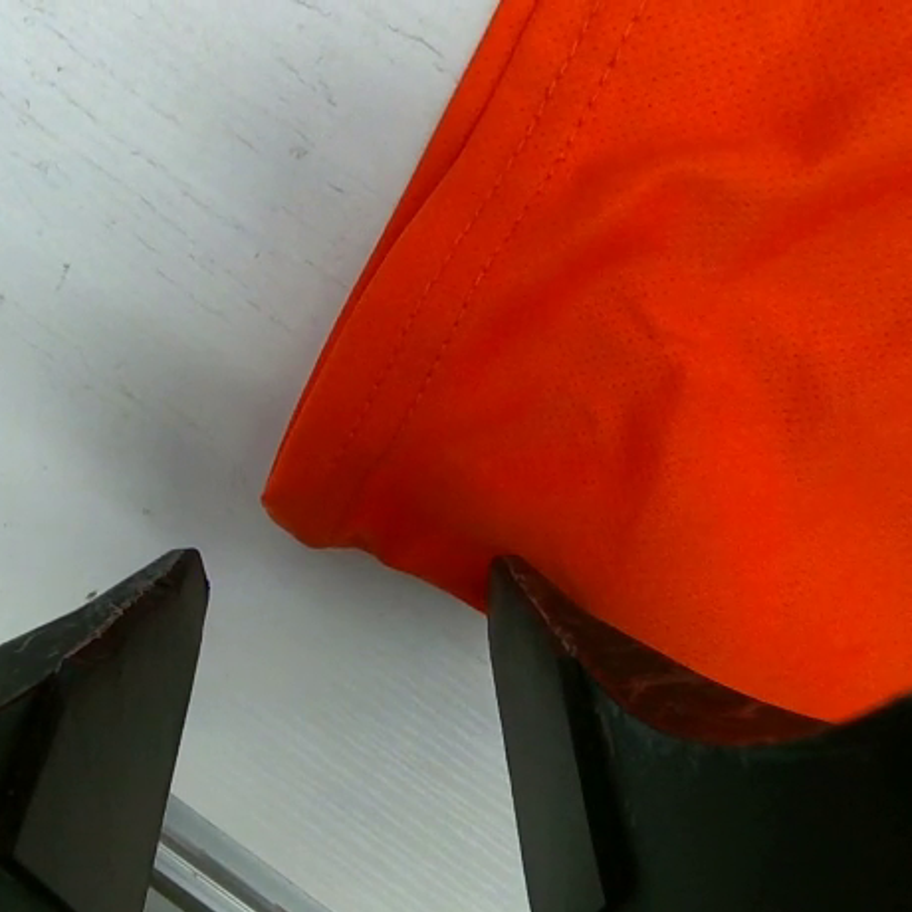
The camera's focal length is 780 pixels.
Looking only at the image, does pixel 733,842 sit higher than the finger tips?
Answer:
no
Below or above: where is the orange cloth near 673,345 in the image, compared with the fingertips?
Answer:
above
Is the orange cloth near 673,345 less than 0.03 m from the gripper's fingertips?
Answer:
no
